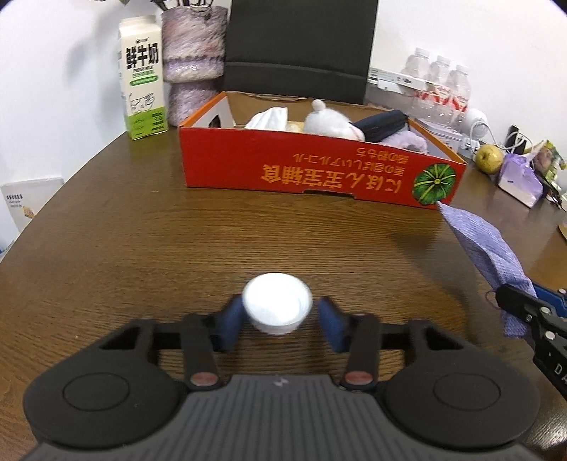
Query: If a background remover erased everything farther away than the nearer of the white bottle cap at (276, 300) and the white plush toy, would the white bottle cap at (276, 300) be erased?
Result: no
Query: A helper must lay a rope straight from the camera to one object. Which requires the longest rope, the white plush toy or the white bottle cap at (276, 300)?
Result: the white plush toy
